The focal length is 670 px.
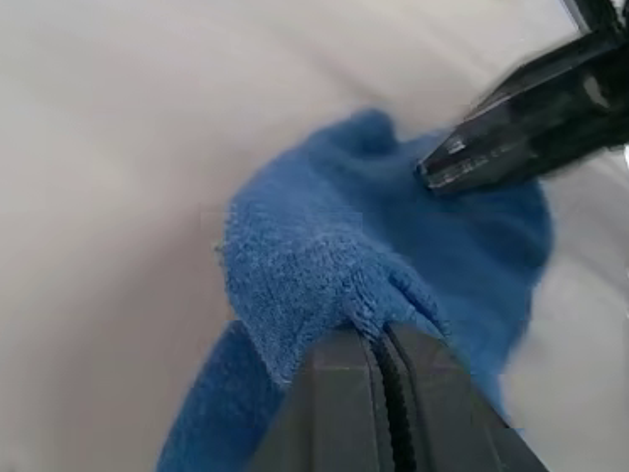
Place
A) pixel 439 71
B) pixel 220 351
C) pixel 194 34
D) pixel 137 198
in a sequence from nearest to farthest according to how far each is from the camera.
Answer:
pixel 220 351
pixel 137 198
pixel 194 34
pixel 439 71

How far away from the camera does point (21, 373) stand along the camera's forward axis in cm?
14.4

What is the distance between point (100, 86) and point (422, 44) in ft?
0.528

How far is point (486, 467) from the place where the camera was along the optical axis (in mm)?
64

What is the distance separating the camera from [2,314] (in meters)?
0.149

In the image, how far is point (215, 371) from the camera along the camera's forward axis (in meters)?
0.137

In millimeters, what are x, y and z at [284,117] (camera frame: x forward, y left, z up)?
(235, 11, 41)

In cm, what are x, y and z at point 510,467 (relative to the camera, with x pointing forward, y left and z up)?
(6.4, -1.9, -2.3)

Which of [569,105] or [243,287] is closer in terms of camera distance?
[243,287]

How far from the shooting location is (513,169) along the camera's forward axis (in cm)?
21.0

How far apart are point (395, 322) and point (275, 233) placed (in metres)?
0.041

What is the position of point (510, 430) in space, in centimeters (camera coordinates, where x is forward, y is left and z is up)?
(6.9, -2.1, -2.1)

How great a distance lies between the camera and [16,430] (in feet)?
0.446

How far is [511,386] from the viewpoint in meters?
0.213

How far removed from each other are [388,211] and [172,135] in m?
0.070

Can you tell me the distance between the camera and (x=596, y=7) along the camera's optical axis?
0.203 metres

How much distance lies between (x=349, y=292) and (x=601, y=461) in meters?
0.160

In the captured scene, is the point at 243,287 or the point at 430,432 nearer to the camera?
the point at 430,432

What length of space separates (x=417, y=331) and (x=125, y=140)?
5.21 inches

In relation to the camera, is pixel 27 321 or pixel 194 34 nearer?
pixel 27 321

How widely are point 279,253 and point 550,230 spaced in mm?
143

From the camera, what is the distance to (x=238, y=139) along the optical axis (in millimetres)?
219

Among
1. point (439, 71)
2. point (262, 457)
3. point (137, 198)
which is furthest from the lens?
point (439, 71)
